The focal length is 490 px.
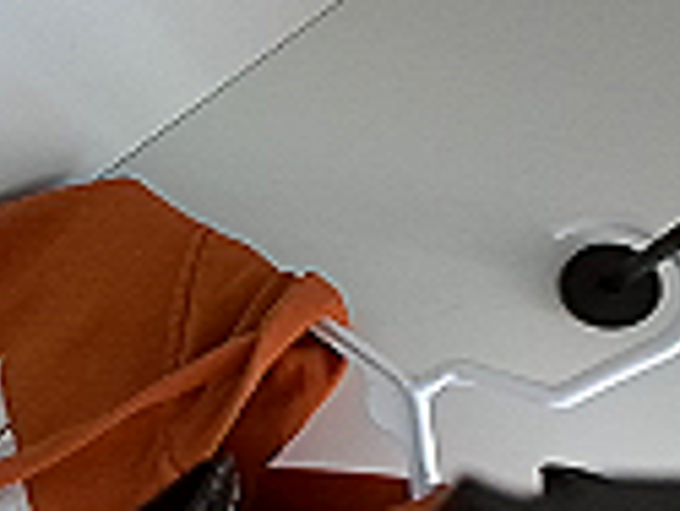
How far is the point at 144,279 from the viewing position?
0.242 meters

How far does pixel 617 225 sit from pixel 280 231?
7.16 inches

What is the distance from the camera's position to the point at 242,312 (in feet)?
0.732

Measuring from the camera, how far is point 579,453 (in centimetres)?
24.7

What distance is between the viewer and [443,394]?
10.31 inches

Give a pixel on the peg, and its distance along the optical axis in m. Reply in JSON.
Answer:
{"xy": [612, 279], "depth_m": 0.247}

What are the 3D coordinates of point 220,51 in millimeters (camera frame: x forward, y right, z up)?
(306, -76, 129)

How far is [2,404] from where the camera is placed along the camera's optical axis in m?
0.227

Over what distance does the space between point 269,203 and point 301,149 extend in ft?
0.129

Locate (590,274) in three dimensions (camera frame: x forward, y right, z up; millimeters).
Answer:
(259, 126, -10)

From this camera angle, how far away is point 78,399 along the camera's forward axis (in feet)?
0.720

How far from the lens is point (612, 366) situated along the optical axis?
25.1 cm

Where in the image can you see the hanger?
(486, 383)

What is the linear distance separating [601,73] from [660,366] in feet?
0.520

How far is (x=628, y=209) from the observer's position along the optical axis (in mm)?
266

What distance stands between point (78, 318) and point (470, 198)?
22.1 cm

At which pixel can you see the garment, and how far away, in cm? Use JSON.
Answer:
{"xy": [78, 356], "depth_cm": 23.2}
